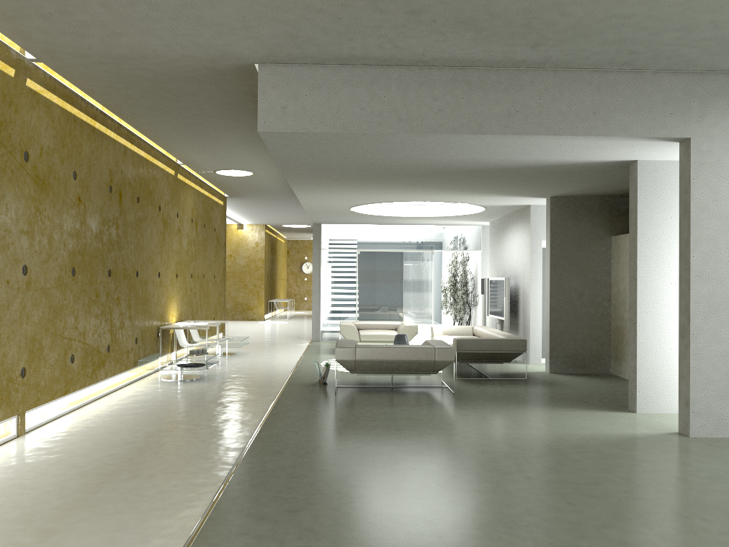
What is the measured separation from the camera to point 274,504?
3921mm

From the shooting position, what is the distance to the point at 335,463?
4.83 meters

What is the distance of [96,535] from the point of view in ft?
11.2

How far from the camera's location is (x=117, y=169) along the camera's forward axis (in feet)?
25.7

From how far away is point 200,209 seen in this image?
1228cm

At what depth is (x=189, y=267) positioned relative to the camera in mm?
11421

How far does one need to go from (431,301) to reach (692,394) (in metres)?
9.09

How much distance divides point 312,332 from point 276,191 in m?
3.34

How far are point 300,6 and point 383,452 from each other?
3437mm

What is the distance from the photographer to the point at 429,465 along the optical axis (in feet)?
15.7

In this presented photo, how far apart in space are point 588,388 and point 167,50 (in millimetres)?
6466

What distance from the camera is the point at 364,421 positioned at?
6.26m

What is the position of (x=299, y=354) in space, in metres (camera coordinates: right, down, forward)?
(-1.21, 1.52, 11.89)

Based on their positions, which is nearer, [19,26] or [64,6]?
[64,6]

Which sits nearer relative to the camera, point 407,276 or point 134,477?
point 134,477

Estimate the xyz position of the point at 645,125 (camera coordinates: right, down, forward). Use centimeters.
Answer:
(253, -133, 577)

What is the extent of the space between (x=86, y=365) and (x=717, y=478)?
19.9 ft

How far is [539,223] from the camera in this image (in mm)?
10825

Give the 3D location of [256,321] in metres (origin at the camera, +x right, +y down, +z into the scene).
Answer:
(-3.67, 1.62, 21.74)

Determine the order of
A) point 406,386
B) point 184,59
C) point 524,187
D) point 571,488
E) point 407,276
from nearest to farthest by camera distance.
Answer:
point 571,488
point 184,59
point 406,386
point 524,187
point 407,276

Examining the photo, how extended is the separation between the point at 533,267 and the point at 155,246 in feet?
20.1

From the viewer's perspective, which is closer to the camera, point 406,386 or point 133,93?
point 133,93

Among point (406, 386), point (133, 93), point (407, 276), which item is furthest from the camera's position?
point (407, 276)
